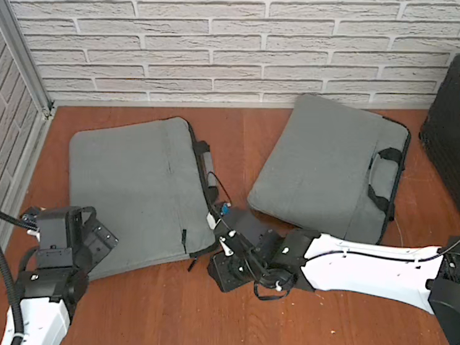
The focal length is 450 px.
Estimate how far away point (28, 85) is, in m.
1.176
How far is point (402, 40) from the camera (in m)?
1.118
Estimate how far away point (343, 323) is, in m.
0.867
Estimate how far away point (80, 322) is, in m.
0.865
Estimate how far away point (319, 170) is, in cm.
104.2
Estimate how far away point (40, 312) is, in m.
0.539
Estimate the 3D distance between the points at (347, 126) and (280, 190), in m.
0.280
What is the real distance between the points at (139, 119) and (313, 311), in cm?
66.5
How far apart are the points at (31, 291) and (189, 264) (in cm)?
40.5
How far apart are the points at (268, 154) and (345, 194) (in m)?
0.210
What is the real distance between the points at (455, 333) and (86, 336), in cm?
66.1
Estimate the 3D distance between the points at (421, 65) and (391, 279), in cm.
81.6
